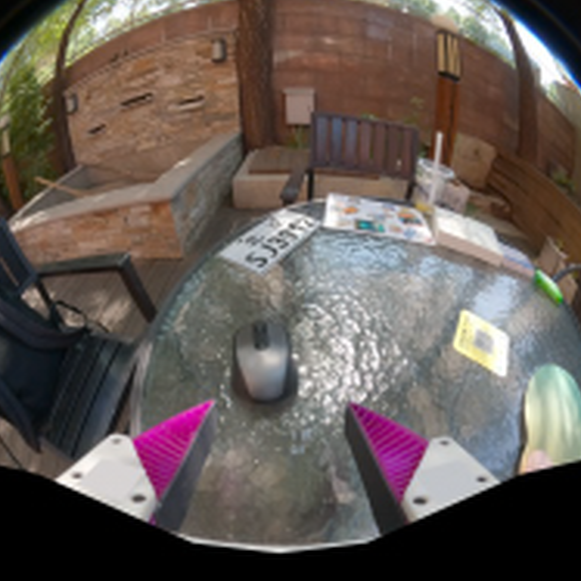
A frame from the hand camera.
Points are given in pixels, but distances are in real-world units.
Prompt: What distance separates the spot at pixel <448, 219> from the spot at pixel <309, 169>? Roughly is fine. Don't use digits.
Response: seventy-six centimetres

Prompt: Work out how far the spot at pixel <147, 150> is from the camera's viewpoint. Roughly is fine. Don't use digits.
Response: two hundred seventy-three centimetres

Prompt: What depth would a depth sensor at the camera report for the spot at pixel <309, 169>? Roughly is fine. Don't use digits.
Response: one hundred eight centimetres

